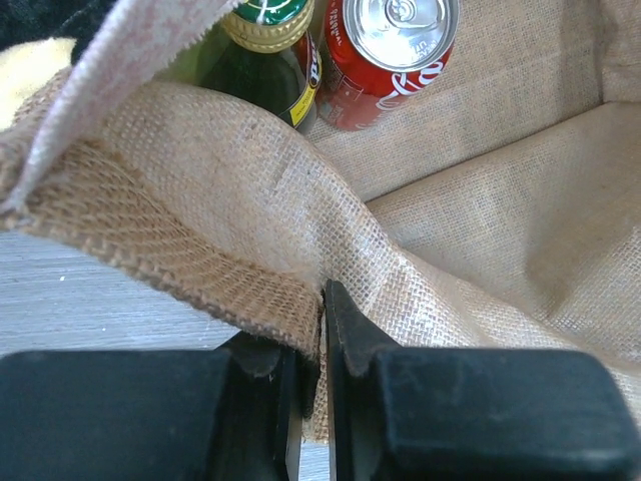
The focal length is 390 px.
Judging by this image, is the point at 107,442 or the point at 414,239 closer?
the point at 107,442

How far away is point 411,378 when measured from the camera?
37mm

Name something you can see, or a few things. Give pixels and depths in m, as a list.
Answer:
- green bottle (268, 40): 0.122 m

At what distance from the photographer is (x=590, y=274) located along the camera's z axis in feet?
0.752

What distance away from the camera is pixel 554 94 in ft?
0.989

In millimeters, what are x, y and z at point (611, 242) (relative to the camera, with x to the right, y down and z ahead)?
(169, 0, 226)

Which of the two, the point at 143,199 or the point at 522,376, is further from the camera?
the point at 143,199

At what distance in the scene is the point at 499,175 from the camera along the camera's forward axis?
28.4cm

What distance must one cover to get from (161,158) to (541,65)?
1.000ft

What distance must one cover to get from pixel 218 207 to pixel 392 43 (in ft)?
0.356

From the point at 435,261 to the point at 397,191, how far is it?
5.7cm

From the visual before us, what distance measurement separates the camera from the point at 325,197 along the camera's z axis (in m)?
0.151

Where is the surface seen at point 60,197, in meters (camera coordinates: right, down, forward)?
(-0.046, -0.008, 0.069)

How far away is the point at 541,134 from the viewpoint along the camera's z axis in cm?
29.7

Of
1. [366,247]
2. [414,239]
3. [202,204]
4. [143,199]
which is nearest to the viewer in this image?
[143,199]

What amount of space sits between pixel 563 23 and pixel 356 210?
0.890 ft

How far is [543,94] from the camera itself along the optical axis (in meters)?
0.301

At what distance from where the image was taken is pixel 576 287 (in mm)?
233
